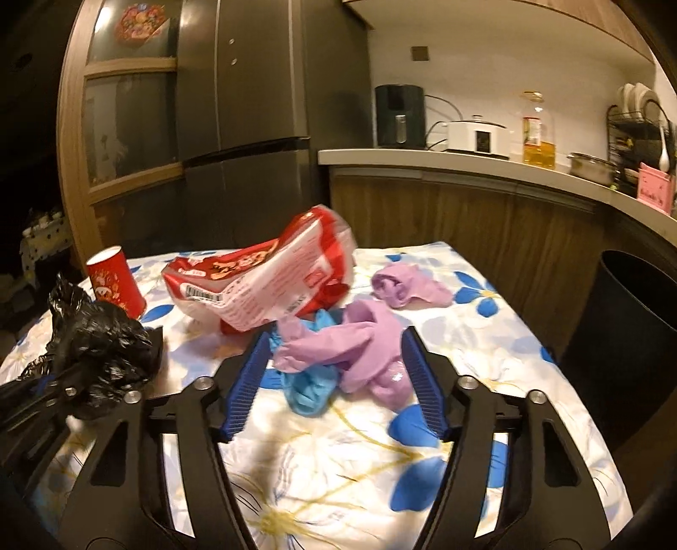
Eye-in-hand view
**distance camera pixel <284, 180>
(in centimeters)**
77.8 cm

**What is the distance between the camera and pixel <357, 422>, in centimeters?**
14.1 cm

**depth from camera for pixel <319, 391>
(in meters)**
0.143 m

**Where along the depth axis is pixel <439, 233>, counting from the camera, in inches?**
30.0 in

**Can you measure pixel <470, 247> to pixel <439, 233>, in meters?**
0.111 m

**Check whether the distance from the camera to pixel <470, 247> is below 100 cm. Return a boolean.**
True

